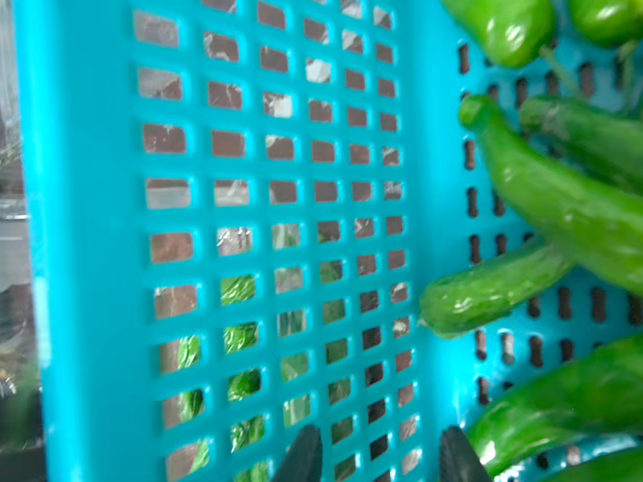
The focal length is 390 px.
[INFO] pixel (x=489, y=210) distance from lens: 13 cm.
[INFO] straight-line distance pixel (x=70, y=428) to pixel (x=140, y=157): 5 cm.
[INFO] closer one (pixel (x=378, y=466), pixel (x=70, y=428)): Pixel (x=70, y=428).
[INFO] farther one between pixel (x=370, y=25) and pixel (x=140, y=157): Pixel (x=370, y=25).
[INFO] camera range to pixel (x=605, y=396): 8 cm.
